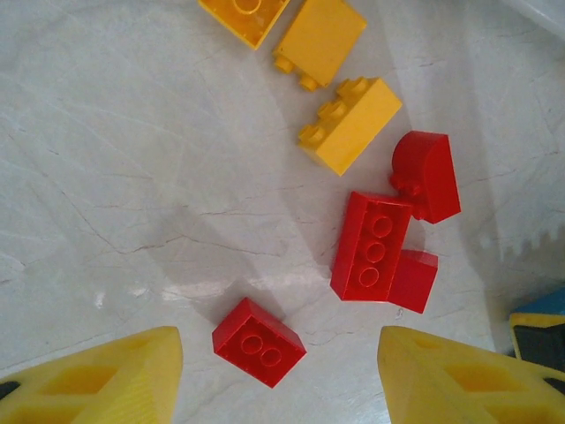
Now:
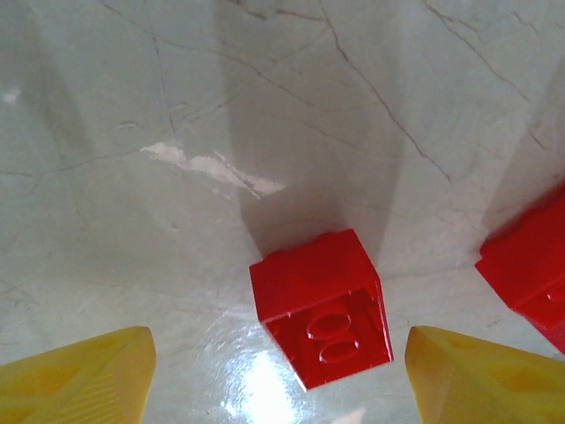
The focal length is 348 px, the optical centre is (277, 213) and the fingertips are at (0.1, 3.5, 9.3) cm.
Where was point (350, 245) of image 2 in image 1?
[245, 303]
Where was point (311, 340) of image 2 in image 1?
[249, 355]
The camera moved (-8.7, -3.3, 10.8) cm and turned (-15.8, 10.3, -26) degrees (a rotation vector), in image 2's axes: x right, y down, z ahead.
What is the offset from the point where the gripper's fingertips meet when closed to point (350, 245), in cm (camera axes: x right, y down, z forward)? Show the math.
In image 1: (245, 303)
Lens distortion: small
Corrected for the turn = (245, 303) rotated by (15.8, -10.3, 26) degrees = (168, 172)
Disparity in x = 168 - 350 = -182 px
Pixels from centre = 168 - 277 = -109 px
Depth = (focal length × move right - pixels from centre × move ahead) / disparity = (348 × (-8.7) - (-109) × 10.8) / (-182) = (-3027.6 - (-1177.2)) / (-182) = -1850.4 / (-182) = 10.2 cm
Right of the camera = (x - centre x) × depth / focal length = (350 - 277) × 10.2 / 348 = 2.1 cm
Down from the camera = (y - centre y) × depth / focal length = (245 - 213) × 10.2 / 348 = 0.9 cm
From the fingertips = (right, down, depth) - fingertips = (2.1, 0.9, 10.2) - (0.1, 3.5, 9.3) = (2.0, -2.6, 0.9) cm
Would the fingertips close on that exact spot? no
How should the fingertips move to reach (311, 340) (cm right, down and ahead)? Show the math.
In image 1: (249, 355)
Lens distortion: small
Corrected for the turn = (249, 355) rotated by (15.8, -10.3, 26) degrees = (152, 219)
Disparity in x = 152 - 311 = -159 px
Pixels from centre = 152 - 277 = -125 px
Depth = (focal length × move right - pixels from centre × move ahead) / disparity = (348 × (-8.7) - (-125) × 10.8) / (-159) = (-3027.6 - (-1350)) / (-159) = -1677.6 / (-159) = 10.6 cm
Right of the camera = (x - centre x) × depth / focal length = (311 - 277) × 10.6 / 348 = 1.0 cm
Down from the camera = (y - centre y) × depth / focal length = (340 - 213) × 10.6 / 348 = 3.9 cm
From the fingertips = (right, down, depth) - fingertips = (1.0, 3.9, 10.6) - (0.1, 3.5, 9.3) = (0.9, 0.4, 1.3) cm
Would the fingertips close on that exact spot? maybe
